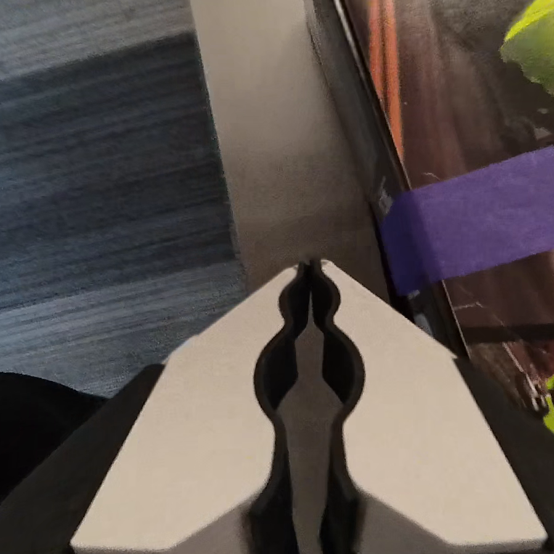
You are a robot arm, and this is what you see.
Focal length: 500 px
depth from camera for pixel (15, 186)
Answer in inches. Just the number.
41.3
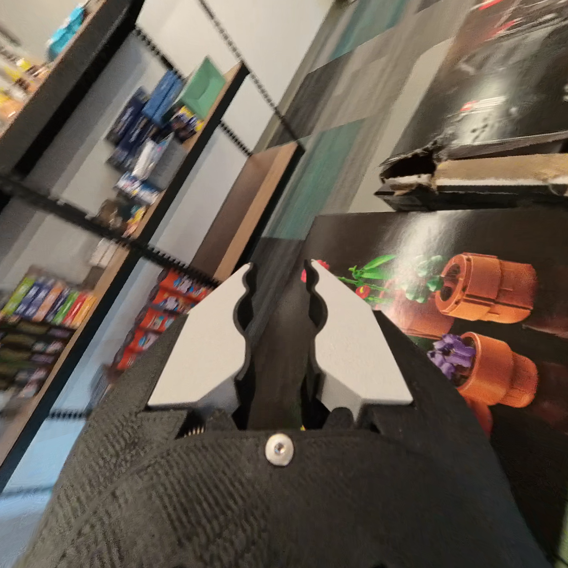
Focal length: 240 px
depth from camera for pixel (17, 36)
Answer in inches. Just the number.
47.2
